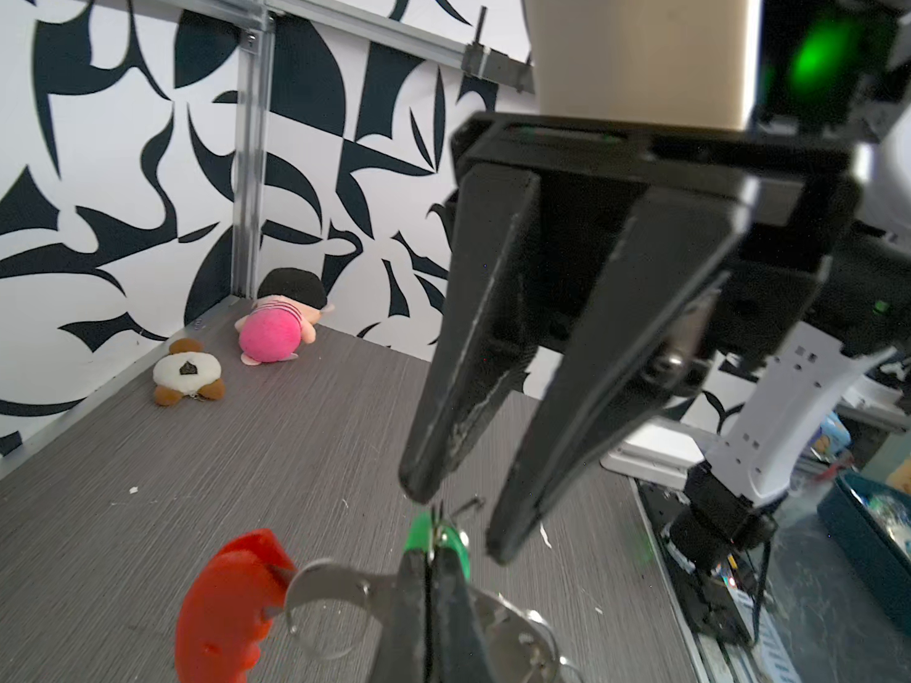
Work out how long the pink plush toy is.
=> 7 inches
Can the hand, opened 10 inches, get around the pink plush toy?
=> yes
From the camera, how far is the pink plush toy?
=> 26 inches
